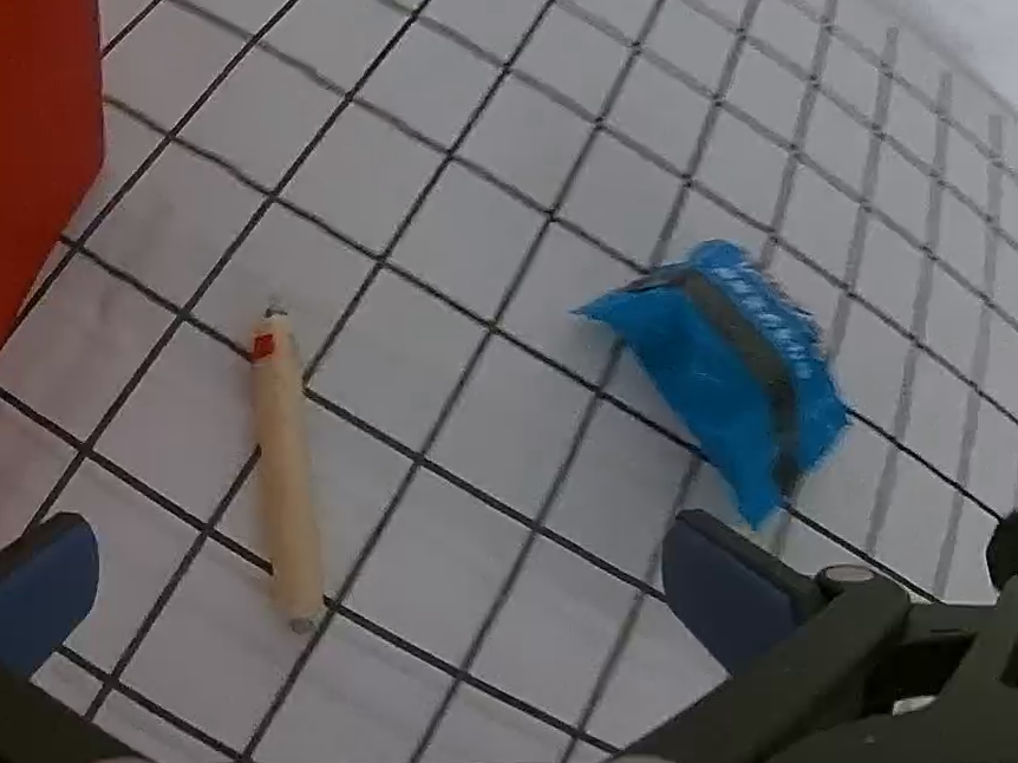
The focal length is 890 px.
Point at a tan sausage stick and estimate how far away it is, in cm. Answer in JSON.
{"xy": [289, 522], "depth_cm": 21.5}
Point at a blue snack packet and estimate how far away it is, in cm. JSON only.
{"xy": [730, 351], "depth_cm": 23.2}
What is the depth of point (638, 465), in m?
0.251
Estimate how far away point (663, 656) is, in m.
0.228
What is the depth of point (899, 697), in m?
0.078
